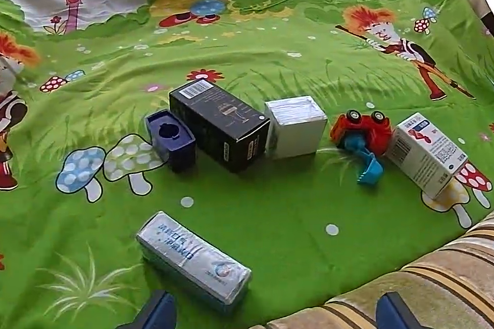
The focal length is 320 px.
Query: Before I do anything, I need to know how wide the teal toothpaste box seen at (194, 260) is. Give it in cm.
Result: 2.7 centimeters
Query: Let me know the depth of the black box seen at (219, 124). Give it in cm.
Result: 22.9 centimeters
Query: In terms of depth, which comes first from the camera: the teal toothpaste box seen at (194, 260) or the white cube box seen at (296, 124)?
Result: The teal toothpaste box
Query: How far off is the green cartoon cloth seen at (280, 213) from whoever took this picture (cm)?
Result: 23.9 centimeters
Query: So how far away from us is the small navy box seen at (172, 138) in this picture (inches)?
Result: 9.3 inches
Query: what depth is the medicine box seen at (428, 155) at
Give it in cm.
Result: 24.7 centimeters
